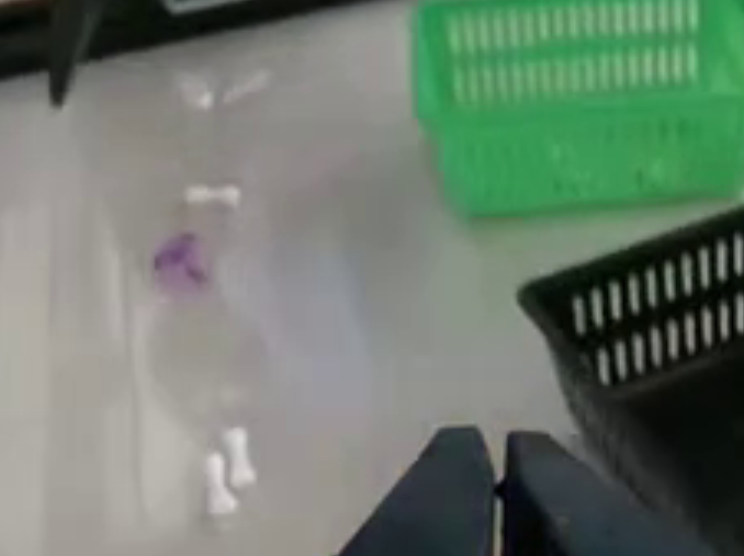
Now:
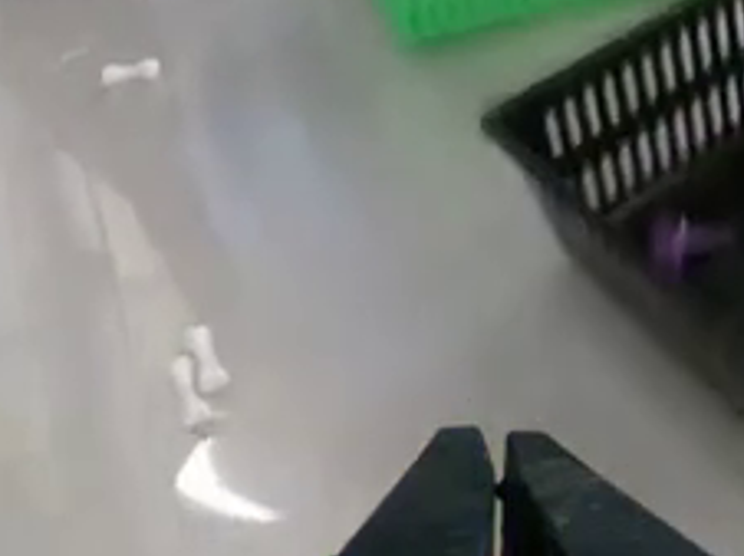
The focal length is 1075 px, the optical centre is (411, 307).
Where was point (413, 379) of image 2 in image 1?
hidden
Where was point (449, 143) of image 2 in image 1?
[487, 307]
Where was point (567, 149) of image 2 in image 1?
[589, 330]
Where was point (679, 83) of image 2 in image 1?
[695, 290]
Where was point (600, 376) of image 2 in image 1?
hidden
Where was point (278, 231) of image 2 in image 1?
[321, 358]
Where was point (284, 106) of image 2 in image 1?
[344, 249]
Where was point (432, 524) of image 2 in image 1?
on the gripper
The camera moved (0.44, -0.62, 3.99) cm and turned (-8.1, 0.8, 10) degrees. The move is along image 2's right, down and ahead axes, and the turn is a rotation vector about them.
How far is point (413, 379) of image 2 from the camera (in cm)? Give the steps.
Match in image 1: hidden, so can't triangulate
Depth by eye ≈ 30.8 cm
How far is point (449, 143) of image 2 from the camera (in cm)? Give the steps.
Match in image 1: (487, 307)
Lens distortion: small
Without the rotation = (487, 307) rotated by (8.1, -0.8, -10) degrees = (458, 143)
Shift in x = 458 - 449 = 9 px, too small to triangulate
Depth by eye ≈ 37.1 cm
